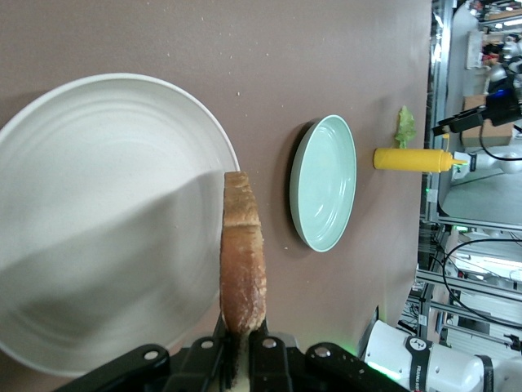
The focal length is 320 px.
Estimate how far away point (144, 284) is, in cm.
22.8
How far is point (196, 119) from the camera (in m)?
0.25
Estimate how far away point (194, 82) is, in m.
0.27
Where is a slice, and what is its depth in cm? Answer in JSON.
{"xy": [242, 261], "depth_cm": 12.5}
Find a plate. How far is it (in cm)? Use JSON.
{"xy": [99, 205], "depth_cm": 19.6}
